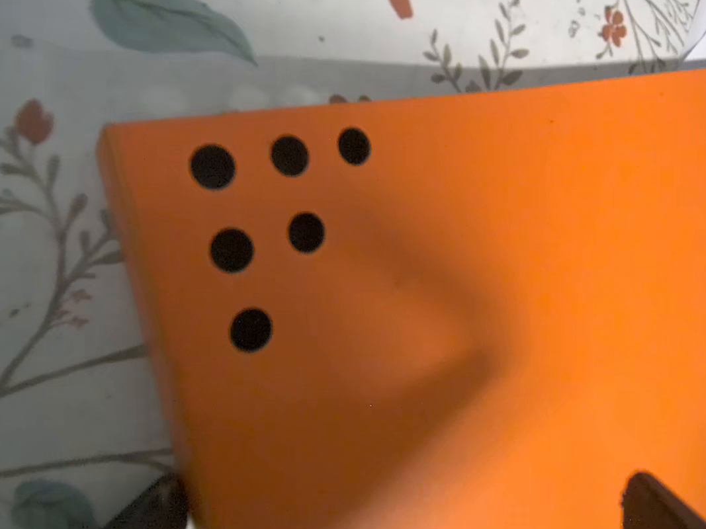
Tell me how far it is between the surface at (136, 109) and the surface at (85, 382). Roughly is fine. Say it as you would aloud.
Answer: Five centimetres.
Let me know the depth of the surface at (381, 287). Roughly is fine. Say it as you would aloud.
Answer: Ten centimetres.
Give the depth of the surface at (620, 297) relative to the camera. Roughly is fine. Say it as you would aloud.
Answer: Fourteen centimetres.
